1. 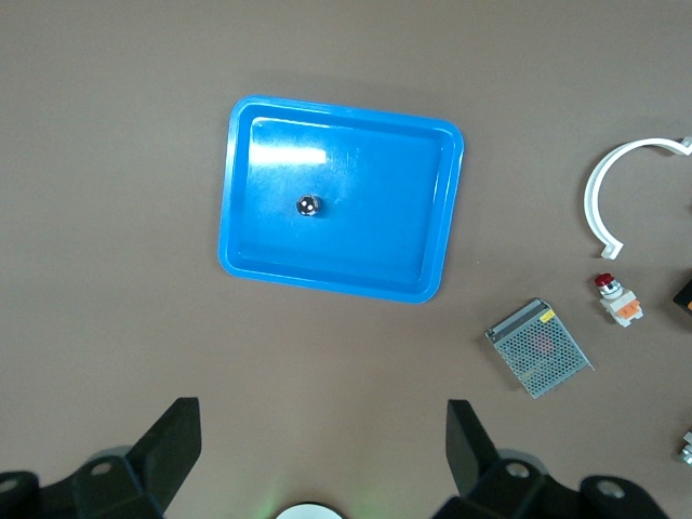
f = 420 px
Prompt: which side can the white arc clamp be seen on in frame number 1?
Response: Right.

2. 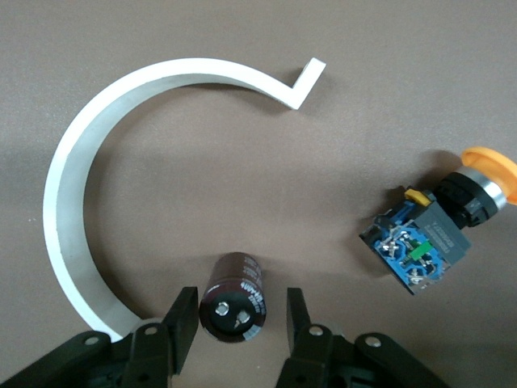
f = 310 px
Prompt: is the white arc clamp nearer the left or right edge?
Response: Left.

